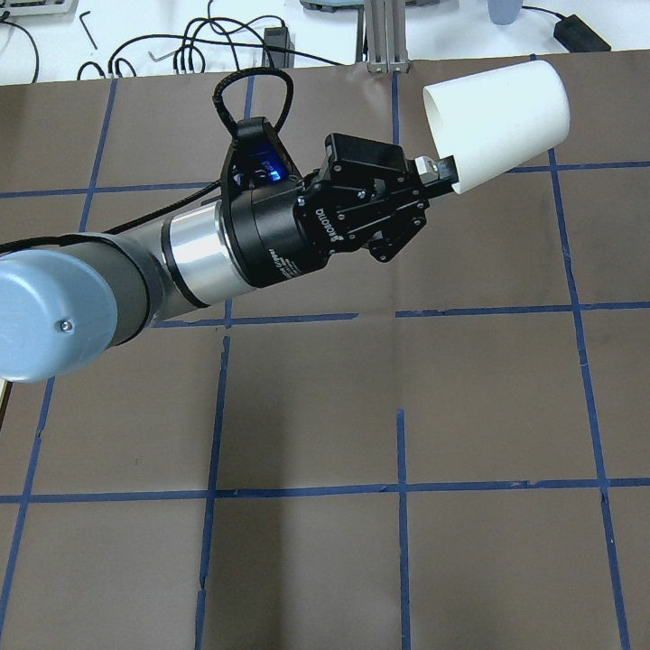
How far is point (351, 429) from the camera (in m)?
0.82
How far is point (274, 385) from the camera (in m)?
0.85
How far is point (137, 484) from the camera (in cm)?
80.3
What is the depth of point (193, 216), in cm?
47.5
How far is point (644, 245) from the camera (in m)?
0.91
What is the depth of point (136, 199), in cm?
99.0
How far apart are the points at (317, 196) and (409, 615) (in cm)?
51.0
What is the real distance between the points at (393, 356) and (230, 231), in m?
0.43
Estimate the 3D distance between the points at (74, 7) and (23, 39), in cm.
12.1
